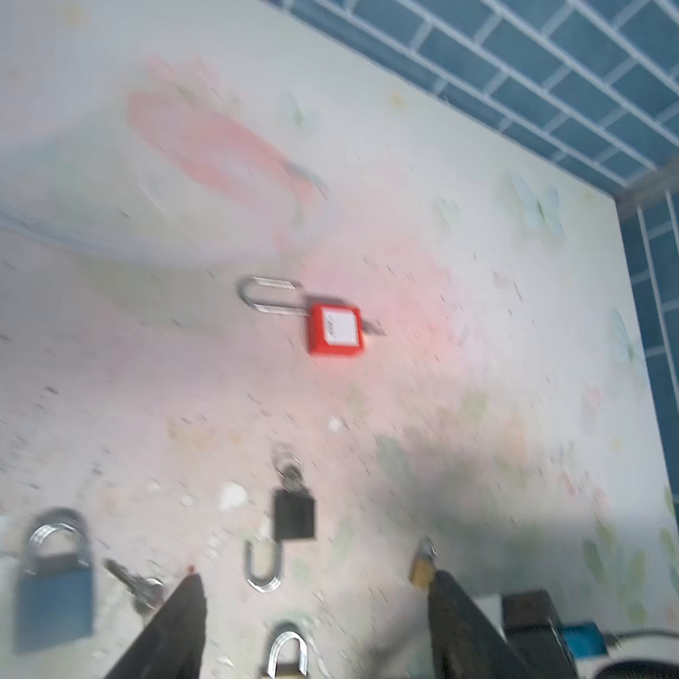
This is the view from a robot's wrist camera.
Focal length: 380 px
Is the x-value of the open-shackle padlock near 303,649 larger than that of the key near 148,590 in the image? Yes
Horizontally speaking, is the blue padlock near 54,597 between the open-shackle padlock near 303,649 and the right edge of the image? No
Gripper's leading side when heading for the key near 148,590, camera view: left or right? Left
